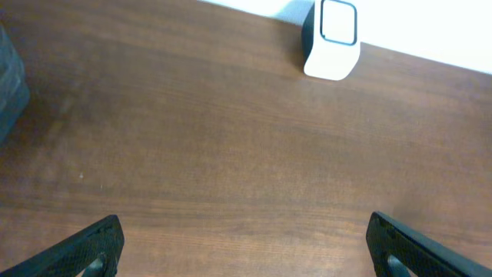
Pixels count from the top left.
**Question:** Can you see if the bottle is left of the fingertips?
**Answer:** yes

**Question:** how much further does the gripper need to advance to be level with the bottle
**Answer:** 20.8 centimeters

